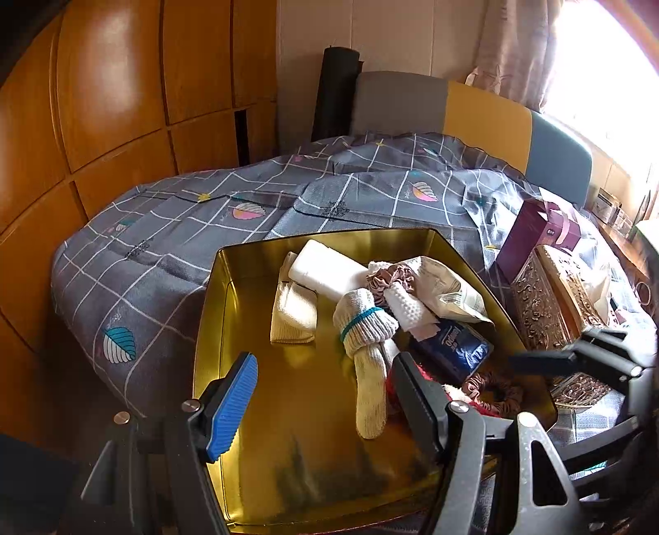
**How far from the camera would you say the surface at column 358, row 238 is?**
30.6 cm

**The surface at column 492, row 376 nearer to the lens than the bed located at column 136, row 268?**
yes

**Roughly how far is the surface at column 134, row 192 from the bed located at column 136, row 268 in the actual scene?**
45.2 cm

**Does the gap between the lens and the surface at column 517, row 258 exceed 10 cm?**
yes

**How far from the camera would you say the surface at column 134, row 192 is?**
57.5 cm

